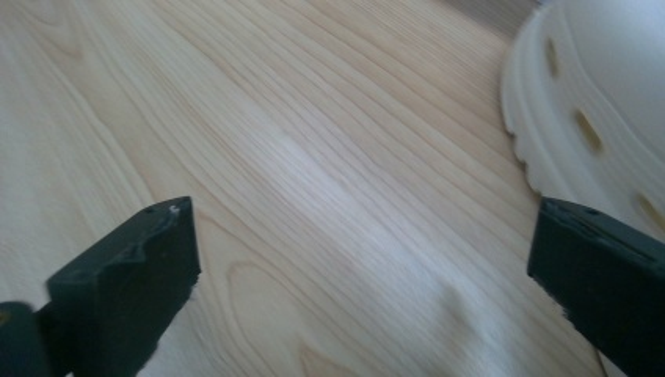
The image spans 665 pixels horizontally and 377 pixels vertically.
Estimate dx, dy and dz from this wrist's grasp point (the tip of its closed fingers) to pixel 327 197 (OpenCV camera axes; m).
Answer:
(-0.011, -0.003, 0.039)

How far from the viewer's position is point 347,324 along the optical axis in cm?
12.7

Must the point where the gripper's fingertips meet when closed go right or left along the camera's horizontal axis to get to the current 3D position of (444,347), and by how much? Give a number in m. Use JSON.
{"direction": "right", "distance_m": 0.031}

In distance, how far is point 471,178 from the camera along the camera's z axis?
0.500 ft

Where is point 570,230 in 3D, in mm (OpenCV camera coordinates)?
(53, 9, 75)

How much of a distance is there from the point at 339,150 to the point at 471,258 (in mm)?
75

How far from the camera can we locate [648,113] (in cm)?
10.1

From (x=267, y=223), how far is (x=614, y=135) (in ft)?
0.43

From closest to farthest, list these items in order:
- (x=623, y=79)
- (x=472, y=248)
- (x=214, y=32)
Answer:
(x=623, y=79)
(x=472, y=248)
(x=214, y=32)

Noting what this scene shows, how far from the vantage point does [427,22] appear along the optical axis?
0.20m

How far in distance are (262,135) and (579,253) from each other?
13.6 centimetres

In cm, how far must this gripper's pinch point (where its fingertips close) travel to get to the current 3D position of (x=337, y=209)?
3.7

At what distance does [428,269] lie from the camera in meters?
0.13

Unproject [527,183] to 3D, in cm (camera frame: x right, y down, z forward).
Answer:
(8.6, -0.2, 15.0)

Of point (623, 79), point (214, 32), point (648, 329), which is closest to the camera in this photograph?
point (648, 329)

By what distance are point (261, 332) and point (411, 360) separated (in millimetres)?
55

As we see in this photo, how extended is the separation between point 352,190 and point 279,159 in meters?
0.04

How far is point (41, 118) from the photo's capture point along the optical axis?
18.3 centimetres

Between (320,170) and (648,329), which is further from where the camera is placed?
(320,170)

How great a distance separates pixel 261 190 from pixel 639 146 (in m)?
0.14

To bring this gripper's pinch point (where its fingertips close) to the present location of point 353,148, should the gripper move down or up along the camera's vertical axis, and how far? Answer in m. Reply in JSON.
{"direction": "up", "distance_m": 0.025}

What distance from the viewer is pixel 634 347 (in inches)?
2.55

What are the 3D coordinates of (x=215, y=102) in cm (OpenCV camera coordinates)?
(-6.2, -4.5, 18.1)

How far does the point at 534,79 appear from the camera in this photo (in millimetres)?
145

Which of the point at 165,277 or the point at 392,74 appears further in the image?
the point at 392,74

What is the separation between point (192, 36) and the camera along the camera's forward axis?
208 millimetres

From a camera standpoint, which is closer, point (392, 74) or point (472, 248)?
point (472, 248)
